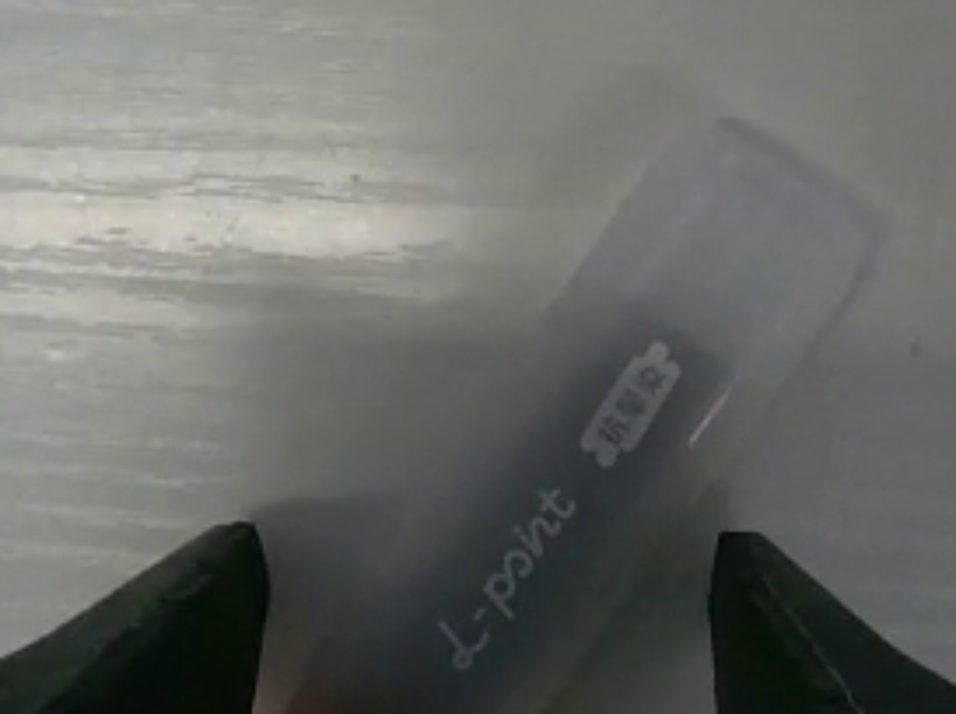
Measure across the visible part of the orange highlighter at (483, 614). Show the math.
Actual size ~ 2.4 cm
Edge pixels: (390, 545), (567, 676)
Apparent size = sqrt((567 - 390)**2 + (676 - 545)**2) = 220 px
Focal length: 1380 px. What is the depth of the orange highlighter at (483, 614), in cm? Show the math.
Distance from the camera = focal length * actual size / apparent size = 1380 * 2.4 / 220 = 15.1 cm
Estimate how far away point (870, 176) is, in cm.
14.2
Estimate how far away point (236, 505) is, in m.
0.148
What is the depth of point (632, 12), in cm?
14.0
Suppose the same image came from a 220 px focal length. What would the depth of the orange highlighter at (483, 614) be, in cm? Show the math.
Distance from the camera = focal length * actual size / apparent size = 220 * 2.4 / 220 = 2.4 cm
